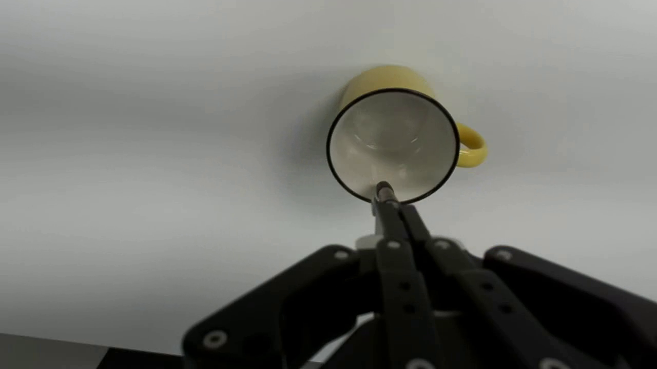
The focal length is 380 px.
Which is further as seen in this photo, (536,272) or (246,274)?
(246,274)

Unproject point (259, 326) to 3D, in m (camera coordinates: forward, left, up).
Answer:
(0.090, 0.017, -0.033)

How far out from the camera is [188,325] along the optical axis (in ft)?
1.859

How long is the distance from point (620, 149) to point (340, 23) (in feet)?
0.932

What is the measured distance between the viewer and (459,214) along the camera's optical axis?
0.409 metres

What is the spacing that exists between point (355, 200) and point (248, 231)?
13.8 centimetres

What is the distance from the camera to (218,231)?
453 millimetres

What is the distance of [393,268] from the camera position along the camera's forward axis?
0.109 metres

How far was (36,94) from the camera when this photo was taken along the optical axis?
0.368 meters

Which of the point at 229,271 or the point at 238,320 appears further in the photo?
the point at 229,271

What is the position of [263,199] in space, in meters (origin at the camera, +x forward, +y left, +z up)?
(0.420, 0.075, -0.015)

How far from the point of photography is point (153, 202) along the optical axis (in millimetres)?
435

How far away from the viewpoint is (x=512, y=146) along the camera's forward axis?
0.357m

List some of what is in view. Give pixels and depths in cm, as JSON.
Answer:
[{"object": "mug", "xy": [387, 78], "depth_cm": 27.8}, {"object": "white table", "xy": [153, 205], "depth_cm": 43.8}]

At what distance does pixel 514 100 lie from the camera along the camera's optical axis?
0.332 m

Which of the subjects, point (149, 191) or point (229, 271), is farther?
point (229, 271)

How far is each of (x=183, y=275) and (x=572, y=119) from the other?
0.481 meters

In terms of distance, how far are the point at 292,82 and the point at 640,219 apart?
1.264ft
